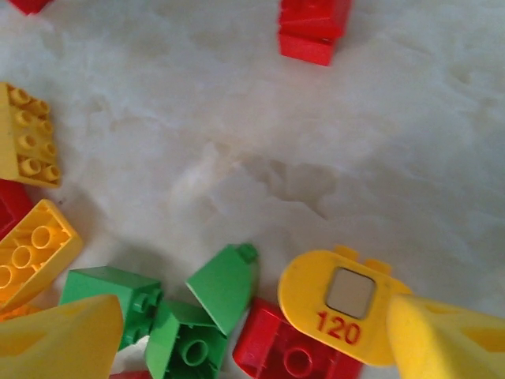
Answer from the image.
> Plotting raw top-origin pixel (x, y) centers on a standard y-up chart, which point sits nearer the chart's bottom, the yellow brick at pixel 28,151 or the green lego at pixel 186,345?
the yellow brick
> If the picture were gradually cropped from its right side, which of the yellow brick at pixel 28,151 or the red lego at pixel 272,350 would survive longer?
the yellow brick
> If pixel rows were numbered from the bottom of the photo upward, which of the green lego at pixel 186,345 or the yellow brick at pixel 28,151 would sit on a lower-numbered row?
the green lego
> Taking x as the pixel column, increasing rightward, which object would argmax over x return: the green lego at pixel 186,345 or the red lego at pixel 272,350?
the red lego
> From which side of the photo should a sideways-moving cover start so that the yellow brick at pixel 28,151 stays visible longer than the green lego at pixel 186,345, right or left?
right
